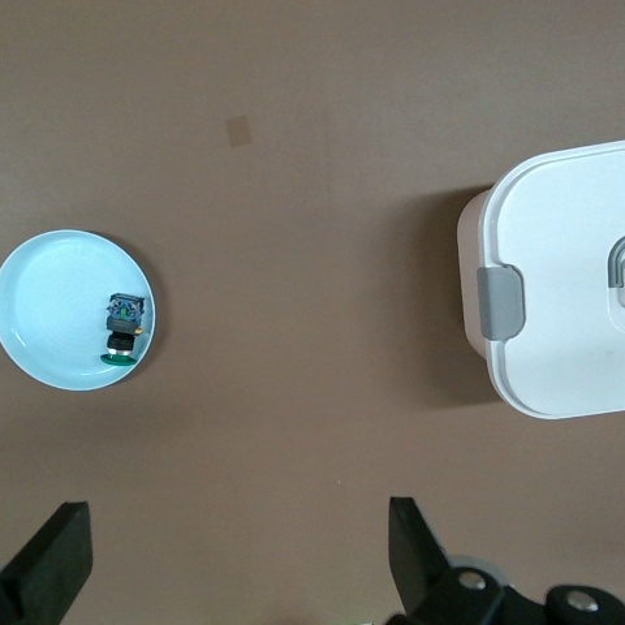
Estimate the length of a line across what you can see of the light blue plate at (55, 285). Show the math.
Physical span ≈ 18.4 cm
Edges: (73, 231), (73, 389)
Span in pixels = 389 - 231 = 158 px
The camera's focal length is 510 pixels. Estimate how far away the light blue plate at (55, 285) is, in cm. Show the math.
Distance = focal length × physical span / span in pixels = 510 × 18.4 / 158 = 59.4 cm
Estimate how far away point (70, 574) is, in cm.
13.5
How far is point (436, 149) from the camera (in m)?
0.559
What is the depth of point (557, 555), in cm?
65.4
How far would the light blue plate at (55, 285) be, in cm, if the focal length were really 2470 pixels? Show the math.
Distance = focal length × physical span / span in pixels = 2470 × 18.4 / 158 = 287.6 cm
